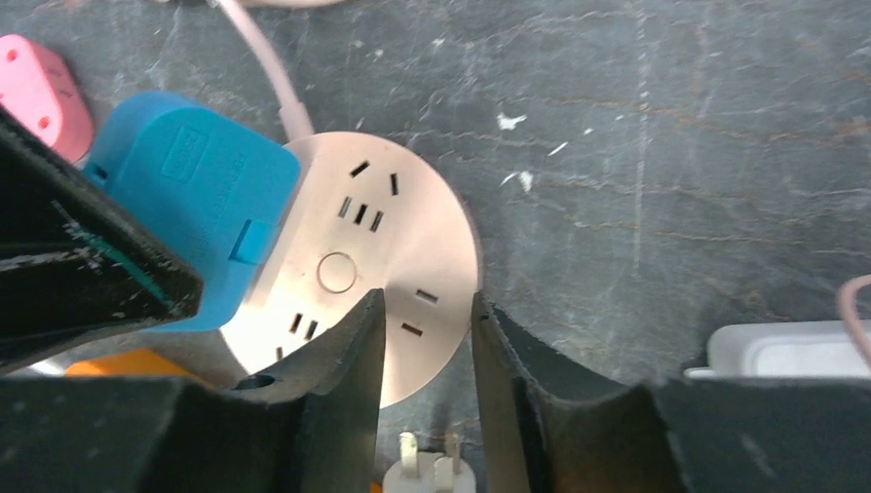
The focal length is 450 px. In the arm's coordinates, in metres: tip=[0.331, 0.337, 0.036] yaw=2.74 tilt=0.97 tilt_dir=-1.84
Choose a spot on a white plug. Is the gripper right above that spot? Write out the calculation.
White plug: at (427, 471)
Going straight down, the gripper lands at: (429, 297)
Offset right in the picture: about -0.006 m
Offset up in the picture: about -0.069 m
Picture right, in the arm's axes = (cos(yaw), sin(yaw)) = (cos(2.74), sin(2.74)) = (-0.920, 0.391)
Picture up, in the arm's axes = (-sin(yaw), cos(yaw)) = (-0.391, -0.920)
Move = offset right * picture right + offset up * picture up = -0.006 * (-0.920, 0.391) + (-0.069) * (-0.391, -0.920) = (0.032, 0.061) m
Target = tip + move = (0.331, 0.337) + (0.032, 0.061) = (0.363, 0.398) m
Length of the move = sqrt(0.032^2 + 0.061^2) = 0.069 m
Lined up (within 0.02 m)? 0.069 >= 0.02, so no
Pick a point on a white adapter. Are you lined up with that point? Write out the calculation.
White adapter: at (376, 233)
Going straight down, the gripper lands at: (429, 297)
Offset right in the picture: about -0.018 m
Offset up in the picture: about 0.022 m
Picture right, in the arm's axes = (cos(yaw), sin(yaw)) = (cos(2.74), sin(2.74)) = (-0.920, 0.391)
Picture up, in the arm's axes = (-sin(yaw), cos(yaw)) = (-0.391, -0.920)
Move = offset right * picture right + offset up * picture up = -0.018 * (-0.920, 0.391) + 0.022 * (-0.391, -0.920) = (0.008, -0.027) m
Target = tip + move = (0.331, 0.337) + (0.008, -0.027) = (0.339, 0.310) m
Length of the move = sqrt(0.008^2 + (-0.027)^2) = 0.028 m
Lined up (within 0.02 m)? 0.028 >= 0.02, so no
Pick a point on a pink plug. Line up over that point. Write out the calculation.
Pink plug: at (40, 98)
Going straight down, the gripper lands at: (429, 297)
Offset right in the picture: about -0.189 m
Offset up in the picture: about 0.090 m
Picture right, in the arm's axes = (cos(yaw), sin(yaw)) = (cos(2.74), sin(2.74)) = (-0.920, 0.391)
Picture up, in the arm's axes = (-sin(yaw), cos(yaw)) = (-0.391, -0.920)
Move = offset right * picture right + offset up * picture up = -0.189 * (-0.920, 0.391) + 0.090 * (-0.391, -0.920) = (0.139, -0.157) m
Target = tip + move = (0.331, 0.337) + (0.139, -0.157) = (0.470, 0.180) m
Length of the move = sqrt(0.139^2 + (-0.157)^2) = 0.210 m
Lined up before moving (within 0.02 m)? 0.210 >= 0.02, so no
